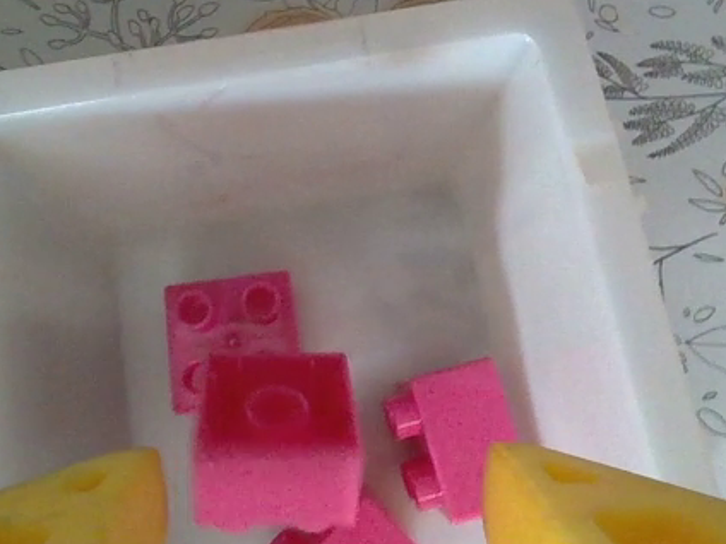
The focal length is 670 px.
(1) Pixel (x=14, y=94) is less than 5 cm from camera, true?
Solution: No
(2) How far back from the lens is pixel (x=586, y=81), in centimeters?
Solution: 12 cm
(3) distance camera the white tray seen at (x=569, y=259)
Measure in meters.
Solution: 0.12 m
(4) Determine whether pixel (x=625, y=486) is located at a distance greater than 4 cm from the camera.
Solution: Yes
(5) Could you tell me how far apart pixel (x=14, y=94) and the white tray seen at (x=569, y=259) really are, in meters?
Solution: 0.10 m
